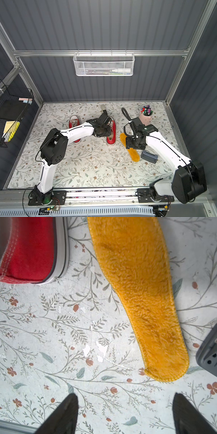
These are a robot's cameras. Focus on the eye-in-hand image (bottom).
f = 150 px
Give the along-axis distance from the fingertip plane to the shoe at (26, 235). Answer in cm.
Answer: 10.0 cm.
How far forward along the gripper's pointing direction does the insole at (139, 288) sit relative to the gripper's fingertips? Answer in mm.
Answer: 111 mm.
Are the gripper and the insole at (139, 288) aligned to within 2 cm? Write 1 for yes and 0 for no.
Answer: 0
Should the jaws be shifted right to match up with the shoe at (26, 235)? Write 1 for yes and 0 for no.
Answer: 0
